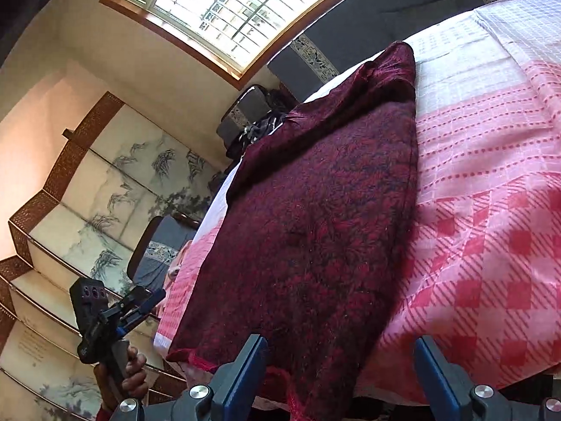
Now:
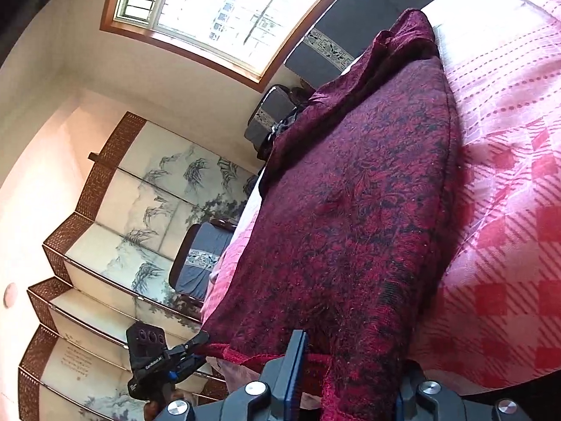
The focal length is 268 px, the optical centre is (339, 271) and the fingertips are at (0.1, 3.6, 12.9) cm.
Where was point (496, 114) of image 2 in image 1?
[449, 180]
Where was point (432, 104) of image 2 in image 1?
[396, 159]
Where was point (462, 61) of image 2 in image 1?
[434, 111]
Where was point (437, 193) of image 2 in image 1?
[386, 260]
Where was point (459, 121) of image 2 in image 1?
[417, 178]
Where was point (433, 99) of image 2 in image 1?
[398, 154]
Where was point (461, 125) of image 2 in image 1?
[418, 182]
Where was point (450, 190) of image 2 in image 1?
[397, 253]
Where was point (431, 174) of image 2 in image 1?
[384, 239]
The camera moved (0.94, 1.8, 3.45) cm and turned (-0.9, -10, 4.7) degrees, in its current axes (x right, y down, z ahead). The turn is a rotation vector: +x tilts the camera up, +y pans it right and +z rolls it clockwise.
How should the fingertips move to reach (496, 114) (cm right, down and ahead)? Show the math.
In image 1: (449, 180)
Lens distortion: too large to triangulate
Estimated depth ~ 11.6 cm
Right of the camera ~ 9.2 cm
Down from the camera ~ -9.1 cm
From the fingertips = (right, down, depth) - fingertips = (9.2, -9.1, 11.6) - (0.1, 3.6, 12.9) = (9.1, -12.7, -1.3) cm
Would closing now pinch that exact spot? no
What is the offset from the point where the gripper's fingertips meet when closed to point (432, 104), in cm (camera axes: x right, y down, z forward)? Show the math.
In image 1: (396, 159)
Lens distortion: too large to triangulate
Estimated depth ~ 14.9 cm
Right of the camera ~ 6.4 cm
Down from the camera ~ -11.5 cm
From the fingertips = (right, down, depth) - fingertips = (6.4, -11.5, 14.9) - (0.1, 3.6, 12.9) = (6.3, -15.1, 2.0) cm
Would closing now pinch that exact spot? no
